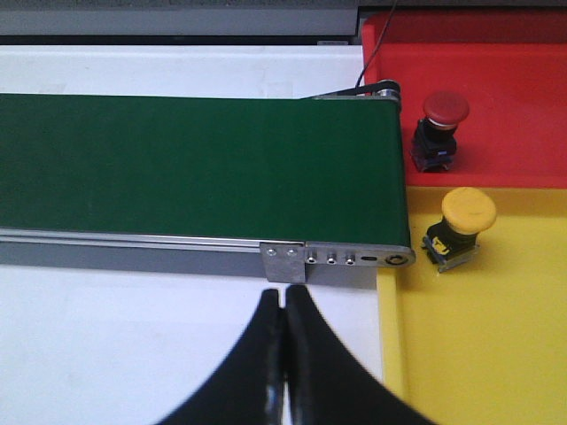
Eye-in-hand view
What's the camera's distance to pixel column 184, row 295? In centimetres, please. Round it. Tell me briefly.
Roughly 38 centimeters.
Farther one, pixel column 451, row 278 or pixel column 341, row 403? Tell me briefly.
pixel column 451, row 278
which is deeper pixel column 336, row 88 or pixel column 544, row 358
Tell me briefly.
Farther: pixel column 336, row 88
